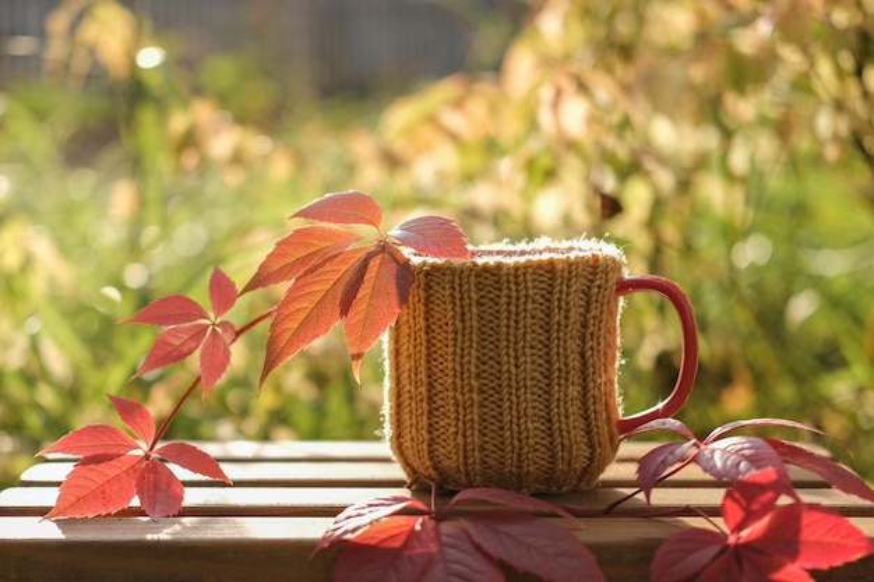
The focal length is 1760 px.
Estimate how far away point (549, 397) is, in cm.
67.8
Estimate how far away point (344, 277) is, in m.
0.653
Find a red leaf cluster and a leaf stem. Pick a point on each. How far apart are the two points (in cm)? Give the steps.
Red leaf cluster: pixel (346, 275), depth ≈ 65.3 cm
Leaf stem: pixel (198, 380), depth ≈ 67.2 cm
Gap in the image plane ≈ 7.0 cm
Depth gap = 67.2 - 65.3 = 1.9 cm
Straight-line distance = sqrt(gap in the image plane^2 + depth gap^2) = sqrt(7.0^2 + 1.9^2) = 7.3 cm
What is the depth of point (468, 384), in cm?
67.5
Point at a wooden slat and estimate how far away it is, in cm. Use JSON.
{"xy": [372, 476], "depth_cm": 73.7}
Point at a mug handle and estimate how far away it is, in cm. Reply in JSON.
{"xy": [687, 348], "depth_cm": 69.4}
